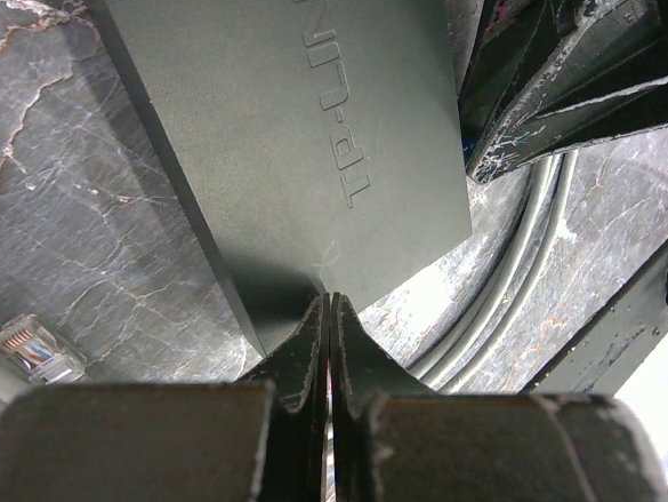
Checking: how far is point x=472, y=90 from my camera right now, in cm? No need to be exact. 18 centimeters
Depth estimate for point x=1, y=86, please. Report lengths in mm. 108 millimeters
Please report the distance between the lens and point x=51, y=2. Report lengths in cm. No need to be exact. 11 centimeters
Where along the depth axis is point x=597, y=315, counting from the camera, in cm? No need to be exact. 35 centimeters
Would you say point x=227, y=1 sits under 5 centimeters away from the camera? No
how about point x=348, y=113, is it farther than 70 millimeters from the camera Yes
